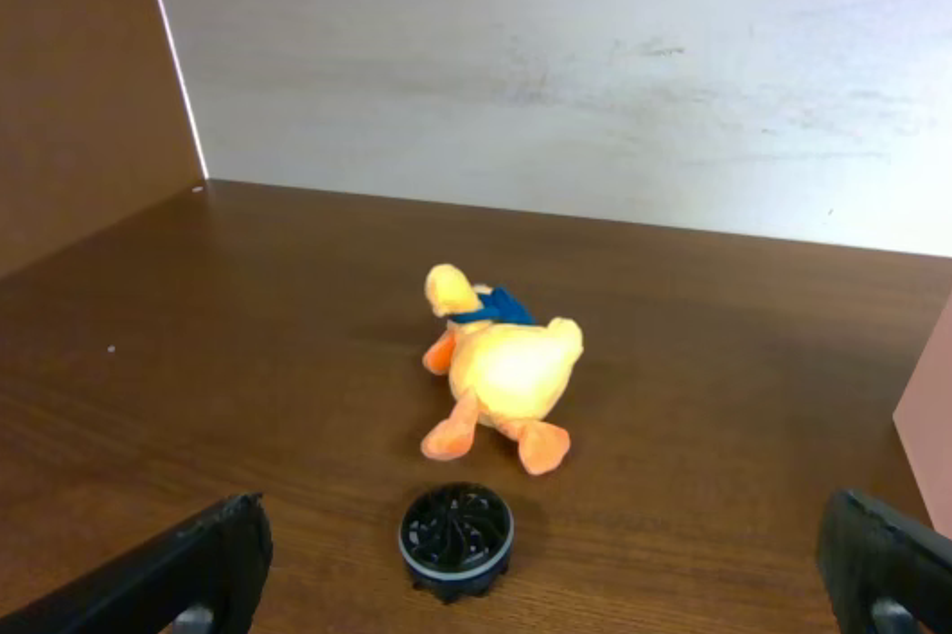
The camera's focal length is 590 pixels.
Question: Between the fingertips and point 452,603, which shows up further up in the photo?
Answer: The fingertips.

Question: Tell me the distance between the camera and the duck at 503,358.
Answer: 32.3 cm.

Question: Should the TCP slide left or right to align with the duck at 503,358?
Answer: Left.

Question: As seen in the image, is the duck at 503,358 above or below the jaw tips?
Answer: Above.

